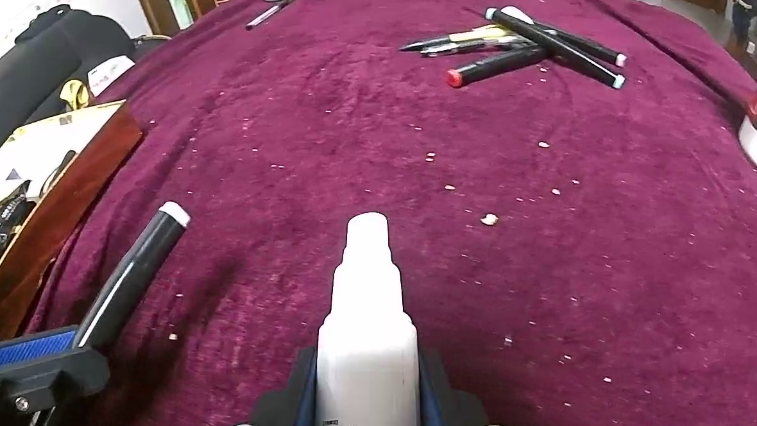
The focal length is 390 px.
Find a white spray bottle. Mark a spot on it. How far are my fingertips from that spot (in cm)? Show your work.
Where the fingertips would meet: pixel (366, 366), depth ≈ 12.9 cm
White spray bottle: pixel (367, 380), depth ≈ 9.9 cm
Forward = object depth - fingertip depth = 9.9 - 12.9 = -3.0 cm
Right of the fingertips ≈ 0.0 cm
Down from the fingertips ≈ -0.5 cm
Total distance = √(forward² + right² + down²) = √((-3.0)² + 0.0² + (-0.5)²) = 3.0 cm
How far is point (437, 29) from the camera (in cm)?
38.0
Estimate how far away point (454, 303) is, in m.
0.182
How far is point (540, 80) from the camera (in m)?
0.295
